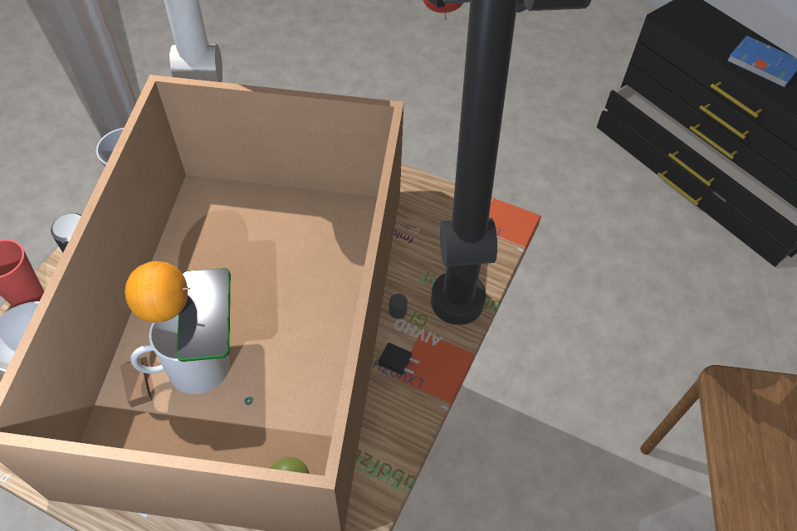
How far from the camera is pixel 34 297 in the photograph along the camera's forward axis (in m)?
1.107

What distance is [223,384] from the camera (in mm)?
1062

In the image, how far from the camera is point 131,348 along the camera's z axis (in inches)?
42.97

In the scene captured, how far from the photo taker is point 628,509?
185.4cm

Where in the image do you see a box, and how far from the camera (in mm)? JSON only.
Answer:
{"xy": [135, 385], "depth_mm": 1034}

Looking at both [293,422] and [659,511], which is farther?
[659,511]

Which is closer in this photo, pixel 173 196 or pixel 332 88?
pixel 173 196

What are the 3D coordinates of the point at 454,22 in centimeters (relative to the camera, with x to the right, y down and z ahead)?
(23.2, -100.5, 297.0)

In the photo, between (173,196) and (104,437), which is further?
(173,196)

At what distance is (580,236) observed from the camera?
92.62 inches

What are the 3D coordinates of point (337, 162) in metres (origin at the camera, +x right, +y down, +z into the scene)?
(-0.103, -0.175, 1.213)

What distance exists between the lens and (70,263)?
923 mm

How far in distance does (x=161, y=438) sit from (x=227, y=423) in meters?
0.093

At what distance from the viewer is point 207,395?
1052mm

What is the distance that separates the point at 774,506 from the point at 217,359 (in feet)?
3.679

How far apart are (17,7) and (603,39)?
2.414 metres

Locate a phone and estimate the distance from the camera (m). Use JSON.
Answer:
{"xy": [205, 316], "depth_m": 0.993}

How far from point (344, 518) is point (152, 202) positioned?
0.585 m

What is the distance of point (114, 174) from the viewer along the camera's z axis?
1013mm
